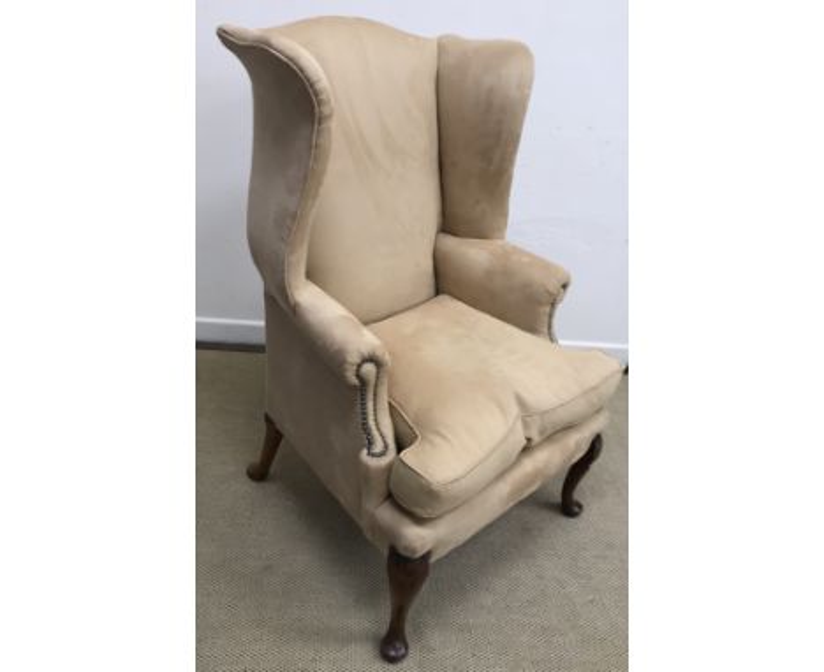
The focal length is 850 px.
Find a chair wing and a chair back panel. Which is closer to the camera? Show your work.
Chair wing: pixel (282, 153), depth ≈ 153.4 cm
Chair back panel: pixel (375, 166), depth ≈ 181.0 cm
Compare the depths: 153.4 < 181.0
Closer to the camera: chair wing
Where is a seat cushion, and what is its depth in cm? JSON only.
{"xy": [478, 398], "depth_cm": 157.8}
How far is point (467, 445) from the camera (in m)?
1.51
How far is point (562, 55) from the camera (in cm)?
212.1
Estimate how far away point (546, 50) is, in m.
2.12
